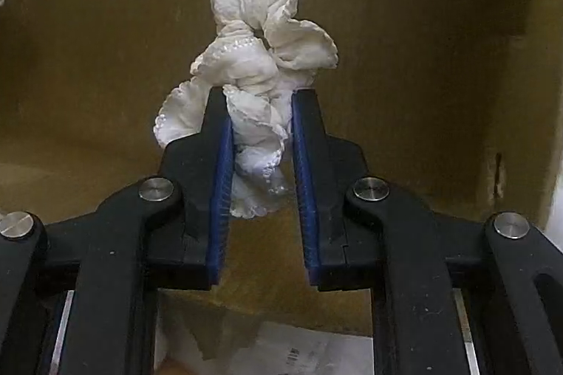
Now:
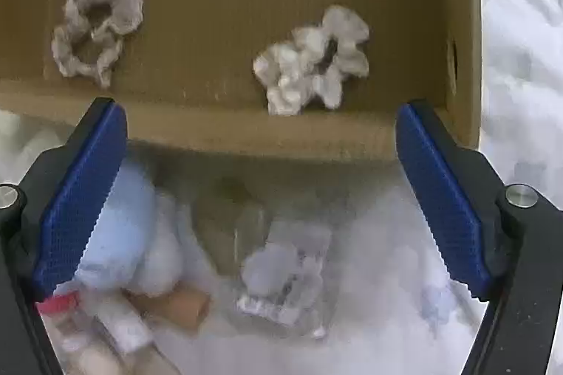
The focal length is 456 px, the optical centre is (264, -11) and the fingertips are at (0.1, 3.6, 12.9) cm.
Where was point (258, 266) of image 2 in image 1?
[245, 361]
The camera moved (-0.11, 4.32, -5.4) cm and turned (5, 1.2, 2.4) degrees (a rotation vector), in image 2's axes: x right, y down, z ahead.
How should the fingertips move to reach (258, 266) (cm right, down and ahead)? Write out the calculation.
Same point in image 1: (245, 361)
Lens distortion: too large to triangulate
Depth by eye ~ 18.8 cm
Right of the camera ~ -0.3 cm
Down from the camera ~ 13.2 cm
From the fingertips = (right, down, depth) - fingertips = (-0.3, 13.2, 18.8) - (0.1, 3.6, 12.9) = (-0.4, 9.6, 5.9) cm
Would the fingertips close on that exact spot? no
